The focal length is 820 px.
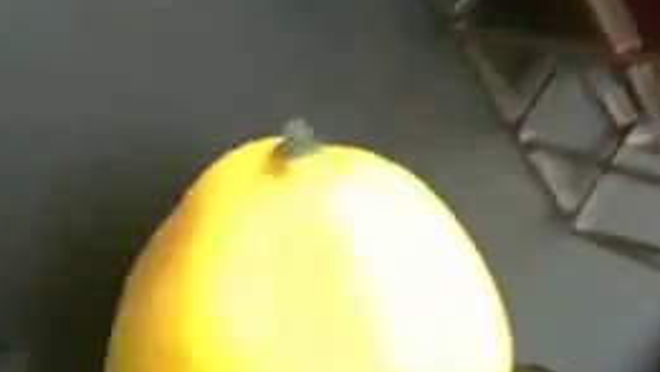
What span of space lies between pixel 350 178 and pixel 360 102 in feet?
0.205

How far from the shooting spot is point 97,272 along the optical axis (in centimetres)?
12.6

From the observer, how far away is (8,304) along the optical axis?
0.382ft

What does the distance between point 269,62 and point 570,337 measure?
0.107 m

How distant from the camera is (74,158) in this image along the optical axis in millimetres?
122

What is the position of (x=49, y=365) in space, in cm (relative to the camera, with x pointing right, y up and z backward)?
(-4.3, -2.8, -12.1)

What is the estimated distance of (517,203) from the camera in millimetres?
188

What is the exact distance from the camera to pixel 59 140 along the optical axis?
0.395 feet

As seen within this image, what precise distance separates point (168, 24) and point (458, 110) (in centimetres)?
6.8

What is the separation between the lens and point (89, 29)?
123 millimetres

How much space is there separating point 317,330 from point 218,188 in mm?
21

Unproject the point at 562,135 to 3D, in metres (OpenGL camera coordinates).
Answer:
(0.051, 0.011, -0.197)

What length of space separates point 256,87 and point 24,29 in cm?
4.2

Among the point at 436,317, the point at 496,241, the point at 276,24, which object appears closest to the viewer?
the point at 436,317

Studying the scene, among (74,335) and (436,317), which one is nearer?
(436,317)

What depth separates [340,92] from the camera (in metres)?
0.155

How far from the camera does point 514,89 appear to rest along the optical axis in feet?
0.606

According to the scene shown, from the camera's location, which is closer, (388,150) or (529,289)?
(388,150)

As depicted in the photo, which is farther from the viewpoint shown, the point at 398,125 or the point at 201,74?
the point at 398,125

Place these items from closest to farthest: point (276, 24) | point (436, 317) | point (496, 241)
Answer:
point (436, 317) → point (276, 24) → point (496, 241)

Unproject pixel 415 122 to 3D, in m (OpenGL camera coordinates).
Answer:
(0.016, 0.012, -0.168)

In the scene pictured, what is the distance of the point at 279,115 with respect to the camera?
0.481 ft
